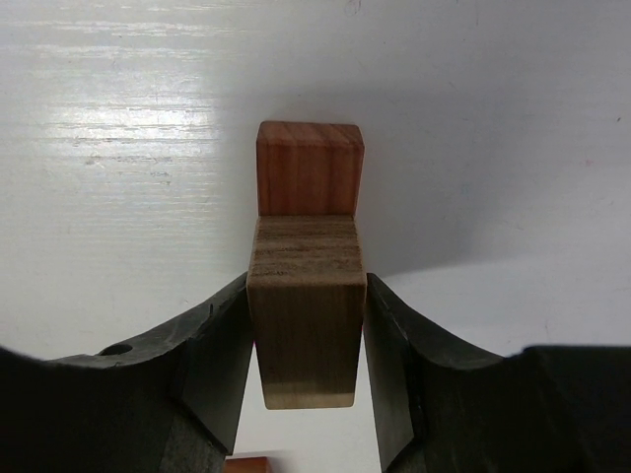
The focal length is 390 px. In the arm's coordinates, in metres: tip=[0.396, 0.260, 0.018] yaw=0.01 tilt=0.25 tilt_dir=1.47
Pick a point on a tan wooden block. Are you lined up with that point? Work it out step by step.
Tan wooden block: at (306, 276)
Where the gripper would land: (309, 282)
Offset right in the picture ~ 0.000 m
Offset up in the picture ~ 0.036 m
Picture right, in the arm's axes = (cos(yaw), sin(yaw)) = (cos(0.01), sin(0.01)) = (1.000, 0.010)
Picture up, in the arm's axes = (-sin(yaw), cos(yaw)) = (-0.010, 1.000)
Move = offset right * picture right + offset up * picture up = 0.000 * (1.000, 0.010) + 0.036 * (-0.010, 1.000) = (0.000, 0.036) m
Goal = tip + move = (0.396, 0.260) + (0.000, 0.036) = (0.396, 0.296) m
Length of the move = sqrt(0.000**2 + 0.036**2) = 0.036 m
Lined up (within 0.02 m)? 0.036 >= 0.02, so no
